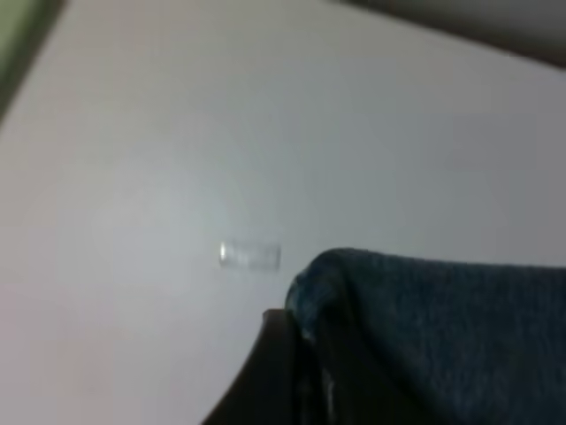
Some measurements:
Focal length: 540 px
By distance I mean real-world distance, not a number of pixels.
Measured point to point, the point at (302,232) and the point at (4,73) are 182 millimeters apart.
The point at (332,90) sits 268 millimeters from the camera.
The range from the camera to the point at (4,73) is 289 millimeters.
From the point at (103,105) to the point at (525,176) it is 211 millimeters.
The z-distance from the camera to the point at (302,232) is 252 millimeters.
